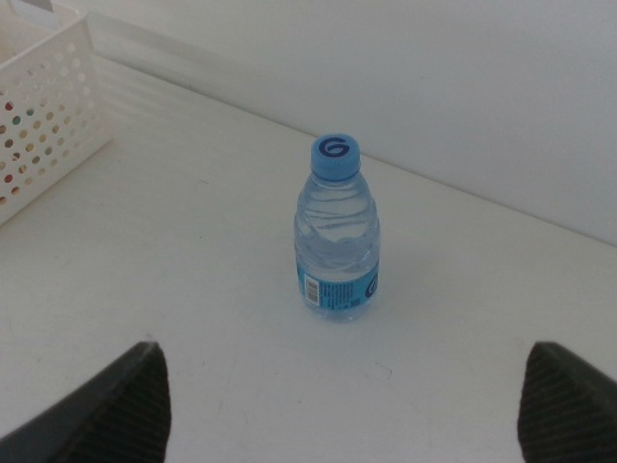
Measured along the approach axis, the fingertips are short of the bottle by 27 centimetres.
